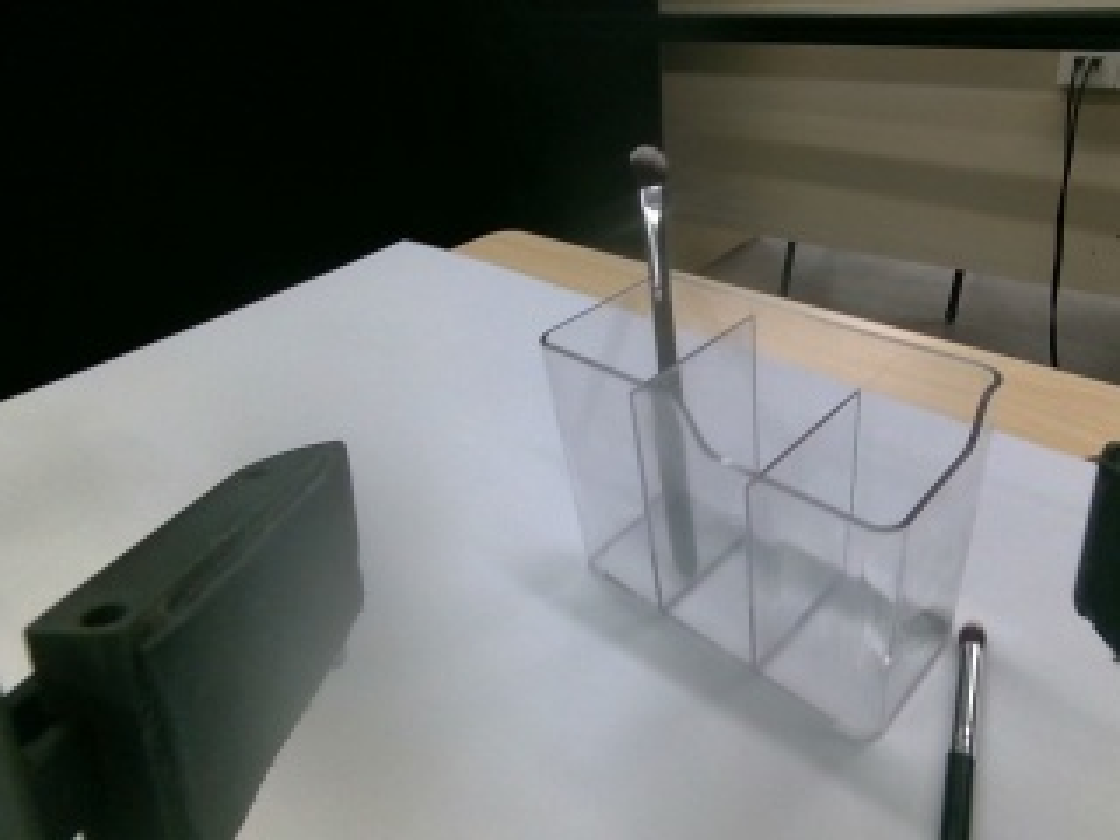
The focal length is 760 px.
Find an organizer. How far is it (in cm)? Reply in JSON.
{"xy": [778, 463], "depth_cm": 21.3}
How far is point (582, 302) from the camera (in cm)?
49.8
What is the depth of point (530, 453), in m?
0.366
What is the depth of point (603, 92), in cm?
121.4
